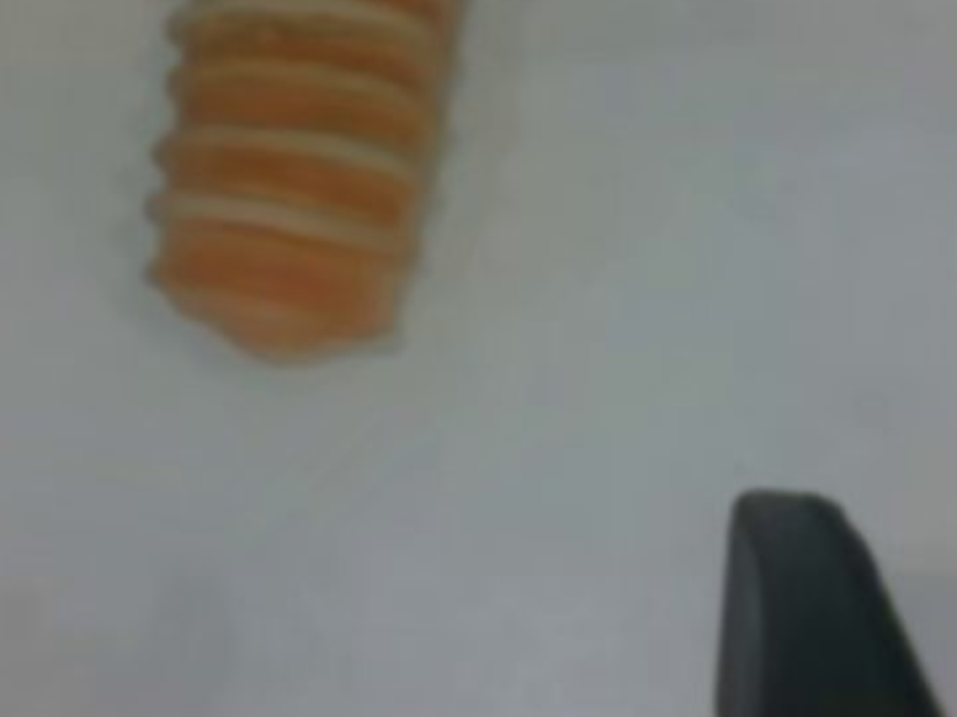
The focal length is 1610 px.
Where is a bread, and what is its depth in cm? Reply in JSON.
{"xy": [315, 33], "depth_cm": 34.6}
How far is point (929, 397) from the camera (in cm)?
34.8
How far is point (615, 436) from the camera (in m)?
0.355
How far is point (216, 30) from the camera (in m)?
0.351
